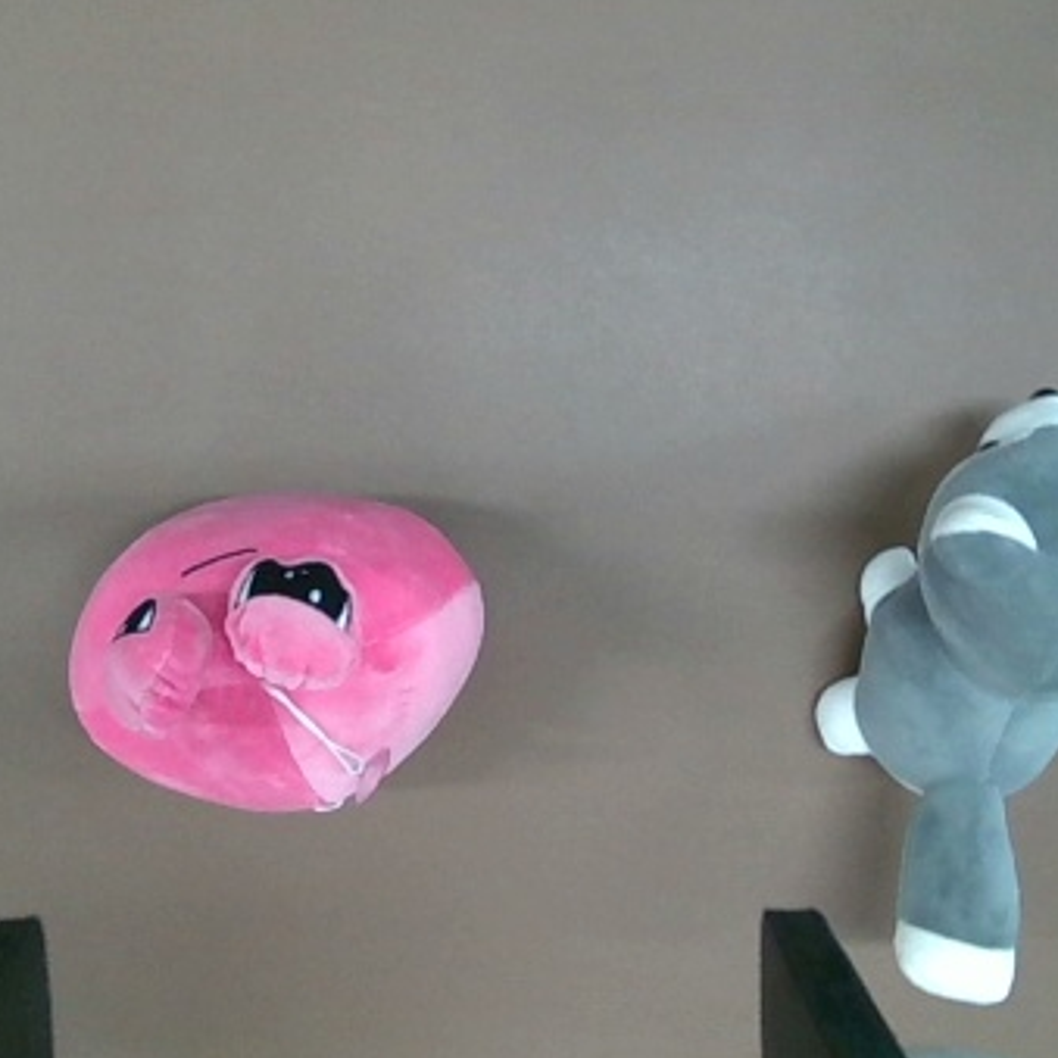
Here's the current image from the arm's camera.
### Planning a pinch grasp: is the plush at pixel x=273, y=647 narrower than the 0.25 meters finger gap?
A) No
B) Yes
B

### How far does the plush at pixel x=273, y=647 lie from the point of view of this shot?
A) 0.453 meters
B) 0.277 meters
A

